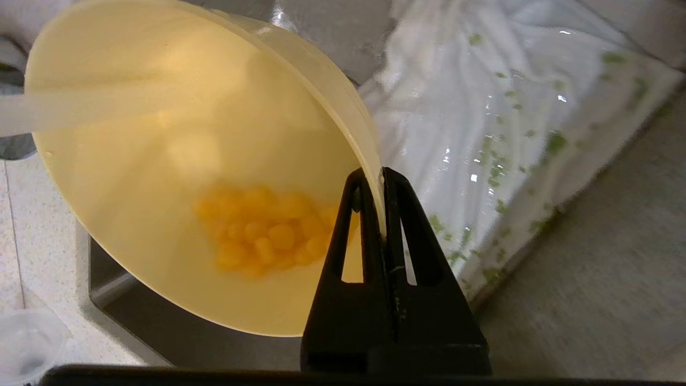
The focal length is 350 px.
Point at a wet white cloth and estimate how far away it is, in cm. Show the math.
Position in the image: (515, 91)
Endpoints: (398, 23), (579, 190)
Size in pixels = sqrt((579 - 398)**2 + (190 - 23)**2) = 246 px
Real size ~ 23.6 cm
Distance from the camera = focal length * real size / size in pixels = 350 * 23.6 / 246 = 33.6 cm
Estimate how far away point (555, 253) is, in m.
0.35
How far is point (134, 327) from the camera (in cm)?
37.5
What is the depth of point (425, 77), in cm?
34.1
